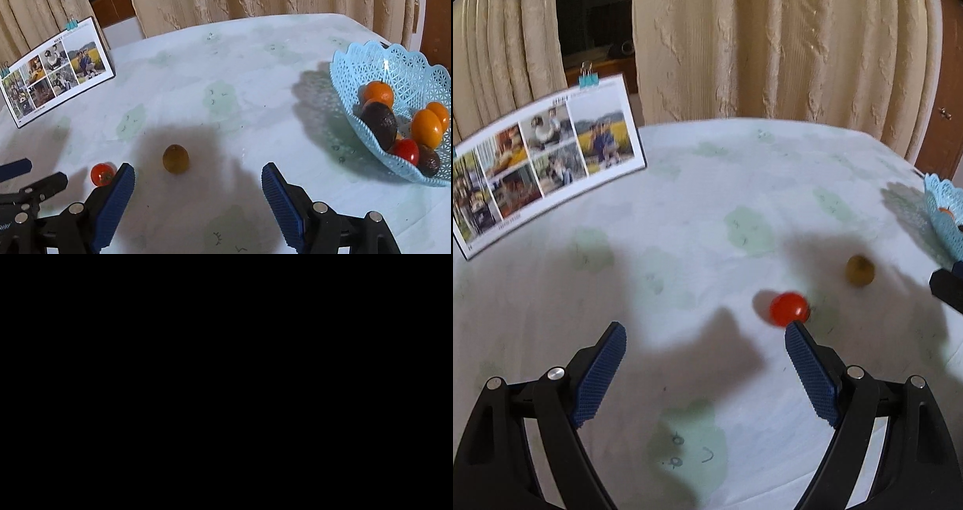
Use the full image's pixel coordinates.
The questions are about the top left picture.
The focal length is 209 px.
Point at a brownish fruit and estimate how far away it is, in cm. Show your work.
Pixel: (176, 158)
Opposite edges: (176, 143), (176, 174)
Span in pixels = 174 - 143 = 31 px
True span ≈ 2.8 cm
Depth = focal length × true span / span in pixels = 209 × 2.8 / 31 = 18.9 cm
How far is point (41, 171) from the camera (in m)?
0.238
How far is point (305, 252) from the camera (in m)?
0.056
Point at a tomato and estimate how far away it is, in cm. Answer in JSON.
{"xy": [103, 174], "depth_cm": 19.2}
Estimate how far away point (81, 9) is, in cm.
58.0
